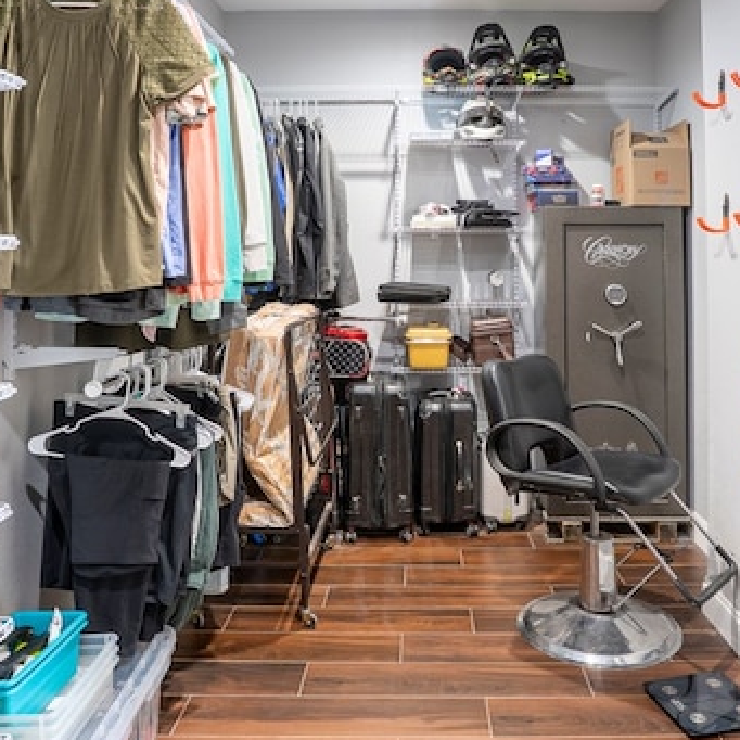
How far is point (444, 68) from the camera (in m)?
4.25
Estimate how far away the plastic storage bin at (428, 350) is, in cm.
426.6
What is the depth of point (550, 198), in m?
4.26
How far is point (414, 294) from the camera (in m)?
4.28
